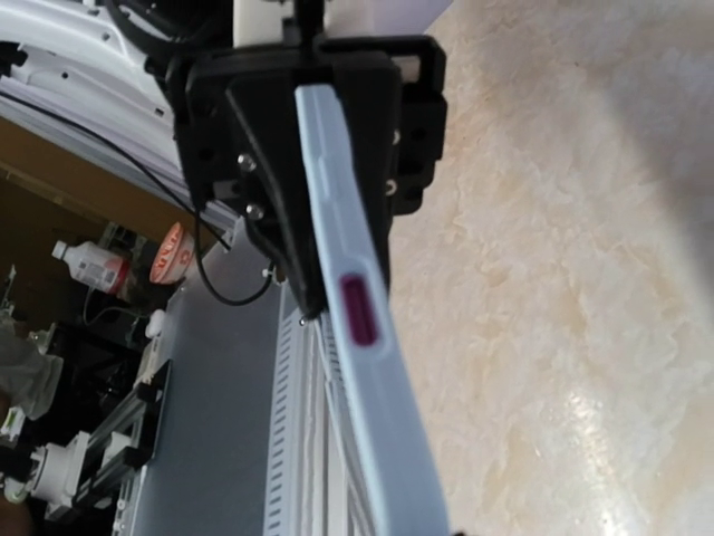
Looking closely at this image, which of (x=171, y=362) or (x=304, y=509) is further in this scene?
(x=171, y=362)

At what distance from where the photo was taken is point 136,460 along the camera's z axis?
0.757 meters

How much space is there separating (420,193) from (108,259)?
2.898 ft

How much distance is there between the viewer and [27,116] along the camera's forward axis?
728mm

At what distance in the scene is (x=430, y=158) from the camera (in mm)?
219

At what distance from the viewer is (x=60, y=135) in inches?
29.60

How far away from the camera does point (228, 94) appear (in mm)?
175

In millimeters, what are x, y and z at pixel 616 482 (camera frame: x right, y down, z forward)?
(122, 99, 239)

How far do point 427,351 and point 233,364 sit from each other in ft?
1.084

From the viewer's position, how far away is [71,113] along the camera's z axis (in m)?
0.734

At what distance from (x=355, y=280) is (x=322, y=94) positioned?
0.248 feet

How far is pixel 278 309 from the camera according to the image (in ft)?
2.024

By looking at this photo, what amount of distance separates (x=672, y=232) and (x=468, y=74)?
29.3cm

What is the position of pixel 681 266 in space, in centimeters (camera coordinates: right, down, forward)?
(16.3, -0.1, 25.8)

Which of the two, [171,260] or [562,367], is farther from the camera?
[171,260]

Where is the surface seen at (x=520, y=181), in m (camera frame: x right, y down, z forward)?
(0.118, -0.061, 0.387)

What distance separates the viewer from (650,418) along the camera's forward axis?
240mm

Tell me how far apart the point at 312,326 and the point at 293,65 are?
0.373 metres

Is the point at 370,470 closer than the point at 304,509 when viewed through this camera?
Yes

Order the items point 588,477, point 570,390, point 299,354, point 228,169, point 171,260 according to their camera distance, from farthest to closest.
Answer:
point 171,260, point 299,354, point 570,390, point 588,477, point 228,169

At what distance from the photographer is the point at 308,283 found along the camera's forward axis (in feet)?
0.493

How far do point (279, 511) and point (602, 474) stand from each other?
28.6 cm

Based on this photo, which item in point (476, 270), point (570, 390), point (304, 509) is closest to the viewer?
point (570, 390)
